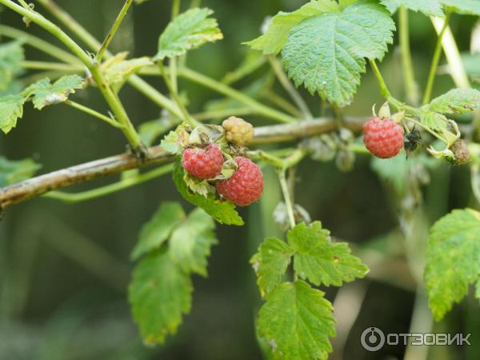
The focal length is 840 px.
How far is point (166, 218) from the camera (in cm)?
39.9
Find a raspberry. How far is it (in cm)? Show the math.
Location: (242, 183)
Edge pixels: (231, 201), (255, 164)
Size in pixels = sqrt((255 - 231)**2 + (201 - 164)**2) = 44 px
Real size ~ 1.4 cm
Distance from the camera = focal length * real size / size in pixels = 840 * 1.4 / 44 = 26.7 cm
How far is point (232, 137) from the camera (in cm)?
27.8
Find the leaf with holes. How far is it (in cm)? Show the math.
Location: (159, 296)
Edge pixels: (156, 343), (162, 249)
Size in pixels = sqrt((162 - 156)**2 + (343 - 249)**2) = 94 px
Real size ~ 4.4 cm
Distance from the camera = focal length * real size / size in pixels = 840 * 4.4 / 94 = 39.3 cm
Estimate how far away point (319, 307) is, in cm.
29.9
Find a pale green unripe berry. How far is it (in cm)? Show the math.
Location: (238, 130)
Edge pixels: (224, 121), (251, 140)
Size in pixels = sqrt((251 - 224)**2 + (140 - 121)**2) = 33 px
Real size ~ 1.1 cm
Distance from the camera = focal length * real size / size in pixels = 840 * 1.1 / 33 = 28.0 cm
